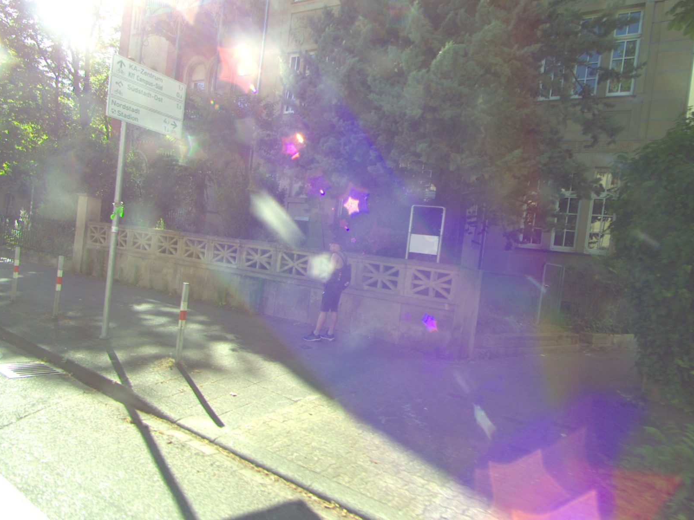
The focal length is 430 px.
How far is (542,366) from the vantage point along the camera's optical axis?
22.2 ft

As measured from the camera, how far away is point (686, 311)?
4700mm

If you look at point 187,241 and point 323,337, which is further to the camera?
point 187,241

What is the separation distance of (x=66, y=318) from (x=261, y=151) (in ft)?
12.9

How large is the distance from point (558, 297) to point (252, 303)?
798 cm

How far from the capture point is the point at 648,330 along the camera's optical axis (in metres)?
5.14

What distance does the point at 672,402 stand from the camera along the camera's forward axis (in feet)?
16.1

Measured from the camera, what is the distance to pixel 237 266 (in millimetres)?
9044

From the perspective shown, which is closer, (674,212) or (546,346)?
(674,212)

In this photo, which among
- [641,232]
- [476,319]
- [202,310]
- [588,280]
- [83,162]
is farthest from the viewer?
[83,162]

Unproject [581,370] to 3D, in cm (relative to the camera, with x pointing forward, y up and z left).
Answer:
(679, -175, -387)

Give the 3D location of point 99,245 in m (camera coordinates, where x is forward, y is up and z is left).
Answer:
(11.55, 0.34, 6.42)

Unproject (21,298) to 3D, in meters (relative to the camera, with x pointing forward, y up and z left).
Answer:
(8.04, -0.67, 5.83)

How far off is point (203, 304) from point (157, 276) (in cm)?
181

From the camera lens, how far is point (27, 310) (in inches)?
278

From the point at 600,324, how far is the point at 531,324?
175 cm

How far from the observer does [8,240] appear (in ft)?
51.2

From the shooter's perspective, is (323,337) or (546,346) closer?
(323,337)

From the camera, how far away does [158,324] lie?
22.9ft

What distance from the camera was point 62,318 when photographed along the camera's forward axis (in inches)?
263

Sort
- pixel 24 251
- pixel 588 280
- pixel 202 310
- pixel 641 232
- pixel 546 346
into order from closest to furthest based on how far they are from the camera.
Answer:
pixel 641 232, pixel 546 346, pixel 202 310, pixel 588 280, pixel 24 251

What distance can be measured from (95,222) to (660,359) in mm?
12587

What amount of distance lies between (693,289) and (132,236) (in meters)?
11.2
